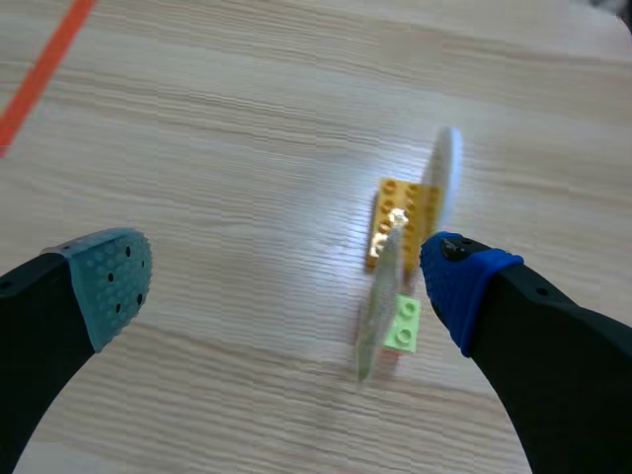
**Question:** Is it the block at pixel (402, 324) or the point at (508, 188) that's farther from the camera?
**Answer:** point at (508, 188)

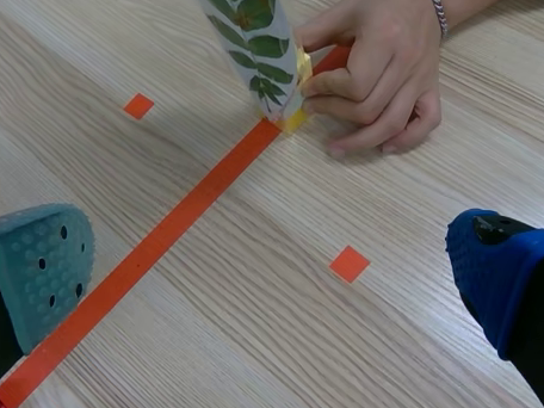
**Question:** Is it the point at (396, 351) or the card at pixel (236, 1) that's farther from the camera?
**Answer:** point at (396, 351)

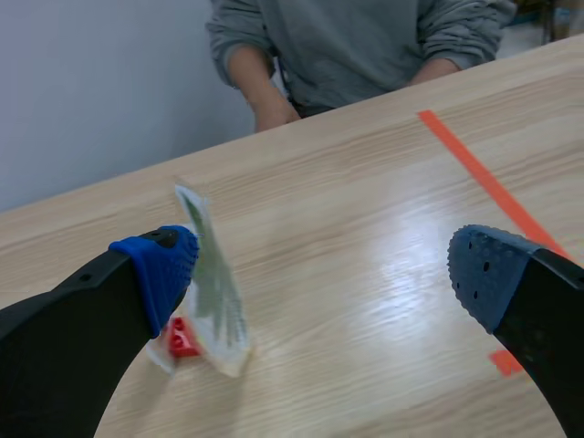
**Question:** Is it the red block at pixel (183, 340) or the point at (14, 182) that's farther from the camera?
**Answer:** point at (14, 182)

